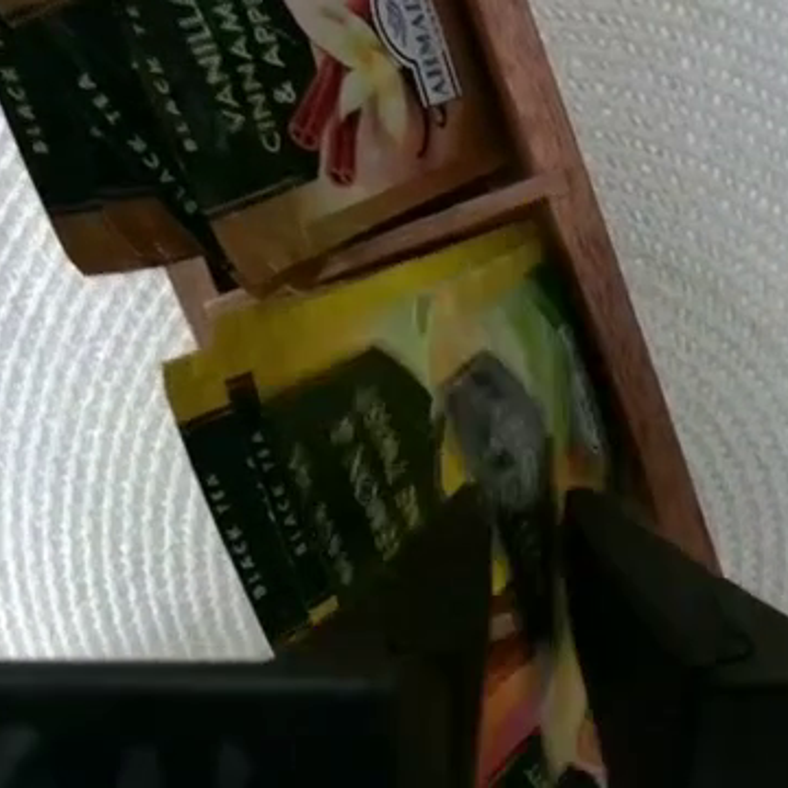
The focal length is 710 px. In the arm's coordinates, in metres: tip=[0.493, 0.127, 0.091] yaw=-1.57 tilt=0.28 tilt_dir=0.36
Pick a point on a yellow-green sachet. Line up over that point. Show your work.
Yellow-green sachet: pixel (353, 473)
Spot straight below the gripper: (546, 450)
Error right in the image ≈ -0.033 m
Error up in the image ≈ 0.006 m (measured in the arm's xy plane; from this camera angle, the point appears below the landing spot)
Image right, in the arm's axes = (cos(yaw), sin(yaw)) = (cos(-1.57), sin(-1.57)) = (0.001, -1.000)
Image up, in the arm's axes = (-sin(yaw), cos(yaw)) = (1.000, 0.001)
Move = error right × image right + error up × image up = -0.033 × (0.001, -1.000) + 0.006 × (1.000, 0.001) = (0.006, 0.033) m
Target = tip + move = (0.493, 0.127) + (0.006, 0.033) = (0.499, 0.160) m
Length of the move = √(0.006² + 0.033²) = 0.034 m
Lined up before the move (within 0.02 m)? 0.034 ≥ 0.02, so no
